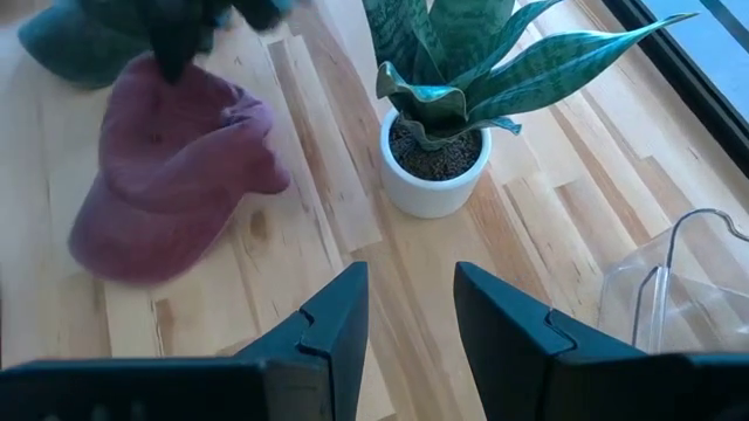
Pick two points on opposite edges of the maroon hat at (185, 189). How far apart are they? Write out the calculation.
Physical size ≈ 20.7 cm
Opposite edges: (159, 281), (217, 78)
Apparent size = √((217 − 159)² + (281 − 78)²) = 211 px
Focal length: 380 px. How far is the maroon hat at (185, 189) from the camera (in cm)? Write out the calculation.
Depth = focal length × physical size / apparent size = 380 × 20.7 / 211 = 37.3 cm
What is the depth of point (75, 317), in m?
0.352
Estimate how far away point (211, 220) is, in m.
0.367
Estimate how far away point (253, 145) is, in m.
0.349
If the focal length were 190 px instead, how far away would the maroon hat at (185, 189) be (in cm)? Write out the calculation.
Depth = focal length × physical size / apparent size = 190 × 20.7 / 211 = 18.6 cm
